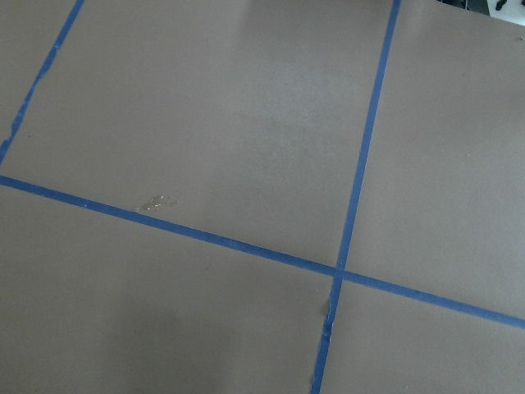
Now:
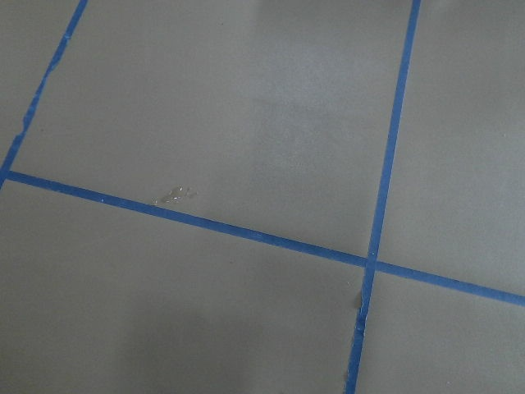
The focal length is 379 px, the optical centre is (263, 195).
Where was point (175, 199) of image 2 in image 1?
[155, 206]
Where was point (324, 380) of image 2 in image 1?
[290, 382]
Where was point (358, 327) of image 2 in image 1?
[325, 333]
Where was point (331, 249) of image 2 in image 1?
[302, 258]
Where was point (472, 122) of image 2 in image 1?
[439, 142]
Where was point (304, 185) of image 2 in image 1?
[279, 196]
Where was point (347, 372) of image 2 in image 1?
[312, 375]
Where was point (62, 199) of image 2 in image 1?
[46, 204]
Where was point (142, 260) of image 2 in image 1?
[121, 264]
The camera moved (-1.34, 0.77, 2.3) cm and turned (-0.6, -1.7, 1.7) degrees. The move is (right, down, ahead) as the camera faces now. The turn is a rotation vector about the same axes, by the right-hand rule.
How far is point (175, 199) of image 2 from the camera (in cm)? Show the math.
Match in image 1: (155, 206)
Lens distortion: small
With the camera's turn undone = (155, 206) rotated by (0.6, 1.7, -1.7) degrees = (167, 205)
Shift in x = 167 - 175 = -8 px, too small to triangulate
Depth ≈ 40.2 cm
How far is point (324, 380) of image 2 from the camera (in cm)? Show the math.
Match in image 1: (290, 382)
Lens distortion: small
With the camera's turn undone = (290, 382) rotated by (0.6, 1.7, -1.7) degrees = (307, 377)
Shift in x = 307 - 324 = -17 px
Pixels from centre = 307 - 263 = 44 px
Depth = (focal length · move right - pixels from centre · move ahead) / shift = (379 · (-1.34) - 44 · 2.3) / (-17) = (-507.86 - 101.2) / (-17) = -609.06 / (-17) = 35.8 cm
